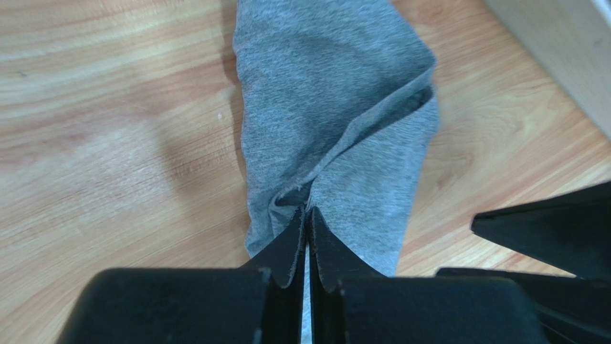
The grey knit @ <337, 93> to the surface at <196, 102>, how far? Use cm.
6.7 cm.

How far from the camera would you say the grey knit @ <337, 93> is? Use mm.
154 mm.

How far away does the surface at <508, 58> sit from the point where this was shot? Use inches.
8.0 in.

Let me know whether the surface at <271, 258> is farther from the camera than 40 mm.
Yes.

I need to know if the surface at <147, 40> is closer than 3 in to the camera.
No.

